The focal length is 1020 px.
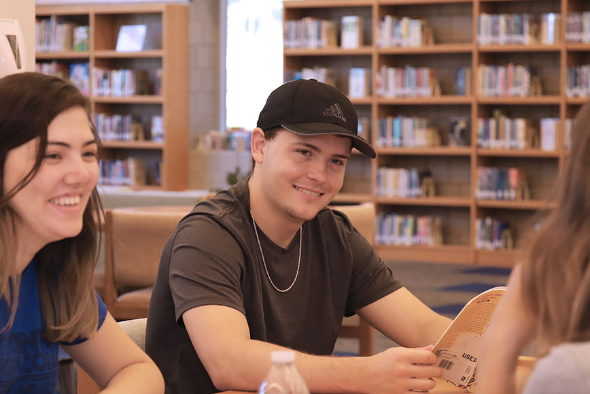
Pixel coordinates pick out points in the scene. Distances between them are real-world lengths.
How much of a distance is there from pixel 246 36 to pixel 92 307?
7.97 m

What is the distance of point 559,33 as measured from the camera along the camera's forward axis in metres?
8.09

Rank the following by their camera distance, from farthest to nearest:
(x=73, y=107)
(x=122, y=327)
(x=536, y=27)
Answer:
(x=536, y=27), (x=122, y=327), (x=73, y=107)

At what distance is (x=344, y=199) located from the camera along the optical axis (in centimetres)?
841

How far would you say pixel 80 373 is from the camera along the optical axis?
251cm

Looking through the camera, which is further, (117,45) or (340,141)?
(117,45)

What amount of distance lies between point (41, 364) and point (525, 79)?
695 cm

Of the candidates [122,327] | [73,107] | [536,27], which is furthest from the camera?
[536,27]

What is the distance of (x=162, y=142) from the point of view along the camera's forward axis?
926cm

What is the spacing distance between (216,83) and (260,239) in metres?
7.56

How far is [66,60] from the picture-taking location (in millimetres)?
9878

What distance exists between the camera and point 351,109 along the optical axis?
89.9 inches

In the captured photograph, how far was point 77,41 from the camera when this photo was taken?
971 cm

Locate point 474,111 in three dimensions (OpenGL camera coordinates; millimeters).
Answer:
(1454, 695, -8356)

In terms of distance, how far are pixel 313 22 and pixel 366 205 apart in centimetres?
449

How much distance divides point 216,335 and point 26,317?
40 cm

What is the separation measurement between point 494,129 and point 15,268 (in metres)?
7.00

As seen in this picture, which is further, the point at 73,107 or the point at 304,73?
the point at 304,73

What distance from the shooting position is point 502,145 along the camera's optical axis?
8.31 m

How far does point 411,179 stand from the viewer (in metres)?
8.69

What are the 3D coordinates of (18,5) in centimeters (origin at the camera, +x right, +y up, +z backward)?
(-95, 66, -349)

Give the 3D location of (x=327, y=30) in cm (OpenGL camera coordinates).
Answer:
(28, 144, -888)

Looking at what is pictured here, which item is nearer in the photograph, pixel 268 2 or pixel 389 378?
pixel 389 378
